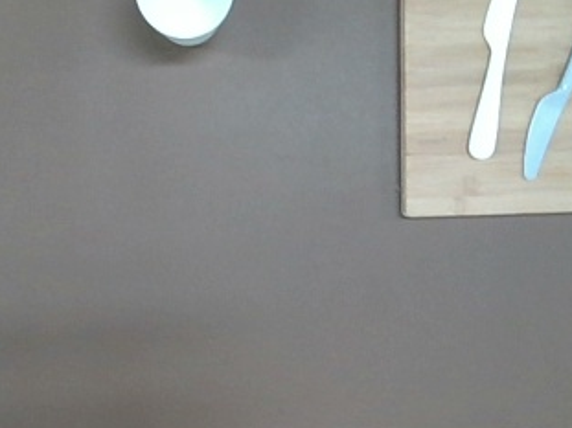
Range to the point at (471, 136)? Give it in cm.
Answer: Estimated at 65.8 cm.
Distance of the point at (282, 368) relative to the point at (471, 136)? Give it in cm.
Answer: About 26.9 cm, straight-line.
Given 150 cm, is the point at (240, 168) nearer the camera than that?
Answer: yes
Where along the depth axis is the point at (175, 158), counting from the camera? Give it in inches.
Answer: That's 25.5 in.
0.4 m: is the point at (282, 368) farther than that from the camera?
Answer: yes
